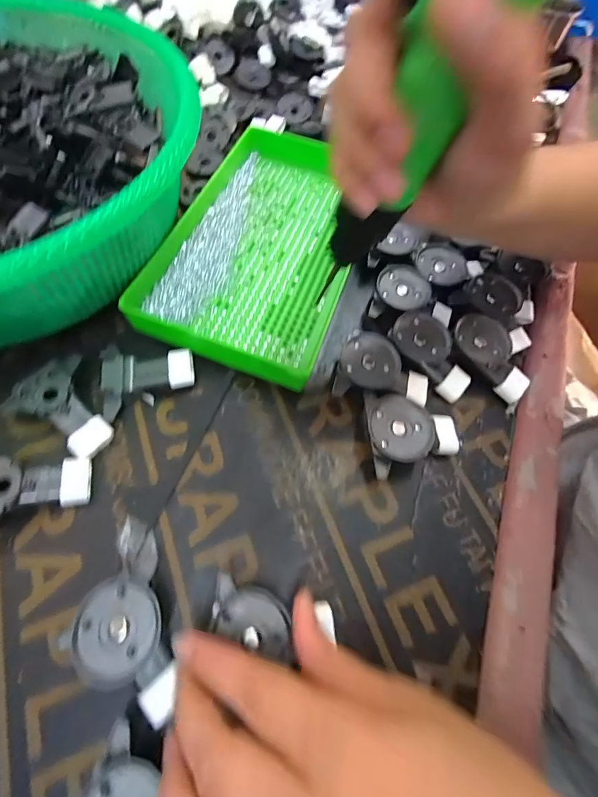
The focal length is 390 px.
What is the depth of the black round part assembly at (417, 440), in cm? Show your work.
Endpoints: (367, 436), (458, 436)
True size ≈ 6.3 cm
Size in pixels = 458 - 367 = 91 px
Distance = focal length × true size / size in pixels = 390 × 6.3 / 91 = 27.0 cm
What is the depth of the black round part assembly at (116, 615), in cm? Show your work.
Endpoints: (153, 533), (78, 676)
True size ≈ 8.7 cm
Size in pixels = √((153 - 78)² + (676 - 533)²) = 161 px
Distance = focal length × true size / size in pixels = 390 × 8.7 / 161 = 21.1 cm
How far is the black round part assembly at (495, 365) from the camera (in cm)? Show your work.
Endpoints: (457, 321), (528, 386)
True size ≈ 7.3 cm
Size in pixels = √((528 - 457)² + (386 - 321)²) = 96 px
Distance = focal length × true size / size in pixels = 390 × 7.3 / 96 = 29.7 cm
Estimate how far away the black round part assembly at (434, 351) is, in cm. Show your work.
Endpoints: (397, 317), (467, 387)
True size ≈ 7.4 cm
Size in pixels = √((467 - 397)² + (387 - 317)²) = 99 px
Distance = focal length × true size / size in pixels = 390 × 7.4 / 99 = 29.2 cm
